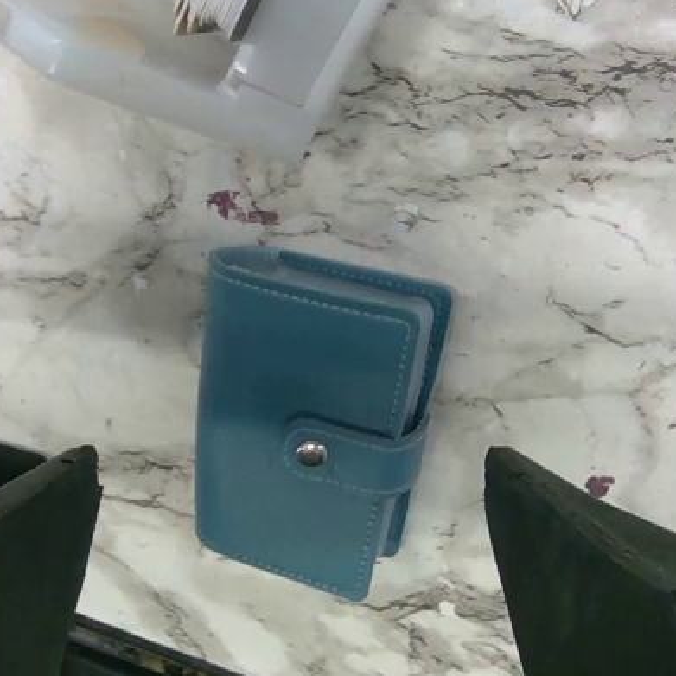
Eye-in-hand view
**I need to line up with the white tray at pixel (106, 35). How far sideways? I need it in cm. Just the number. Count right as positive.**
-3.8

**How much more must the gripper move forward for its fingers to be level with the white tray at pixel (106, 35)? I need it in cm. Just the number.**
6.5

